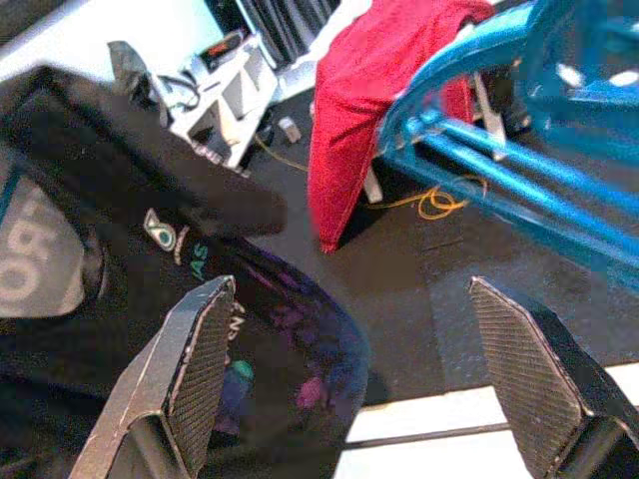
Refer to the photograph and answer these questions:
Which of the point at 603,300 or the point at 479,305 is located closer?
the point at 479,305

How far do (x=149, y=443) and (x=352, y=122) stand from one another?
3.742ft

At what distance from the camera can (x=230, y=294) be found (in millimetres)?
104

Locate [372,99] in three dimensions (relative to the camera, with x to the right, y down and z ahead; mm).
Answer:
(147, -375, 1119)

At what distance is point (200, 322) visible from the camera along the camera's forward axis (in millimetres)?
86

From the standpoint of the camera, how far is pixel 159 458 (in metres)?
0.07

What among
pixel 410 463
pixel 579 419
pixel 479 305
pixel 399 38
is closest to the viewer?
pixel 579 419

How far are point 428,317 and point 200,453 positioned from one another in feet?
3.36

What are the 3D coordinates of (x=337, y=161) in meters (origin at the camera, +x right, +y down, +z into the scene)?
(0.054, -0.219, 1.204)

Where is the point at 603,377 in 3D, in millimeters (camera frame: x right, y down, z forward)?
(50, 25, 71)

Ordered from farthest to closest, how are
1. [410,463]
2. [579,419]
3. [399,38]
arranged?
[399,38], [410,463], [579,419]

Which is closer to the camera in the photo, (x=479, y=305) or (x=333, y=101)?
(x=479, y=305)

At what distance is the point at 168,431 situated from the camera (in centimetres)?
7.0

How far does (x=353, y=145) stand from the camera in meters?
1.17

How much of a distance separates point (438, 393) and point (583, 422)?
91.9 centimetres

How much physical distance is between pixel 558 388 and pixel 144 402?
7.4cm

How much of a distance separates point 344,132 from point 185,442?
1139mm

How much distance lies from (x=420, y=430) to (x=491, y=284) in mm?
874

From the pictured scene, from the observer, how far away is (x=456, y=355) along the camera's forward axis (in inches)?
37.04

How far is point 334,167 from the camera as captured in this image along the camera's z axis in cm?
121.7

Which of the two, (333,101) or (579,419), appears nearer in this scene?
(579,419)

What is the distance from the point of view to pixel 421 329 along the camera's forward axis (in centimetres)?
102.8

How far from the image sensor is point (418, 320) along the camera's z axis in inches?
41.31
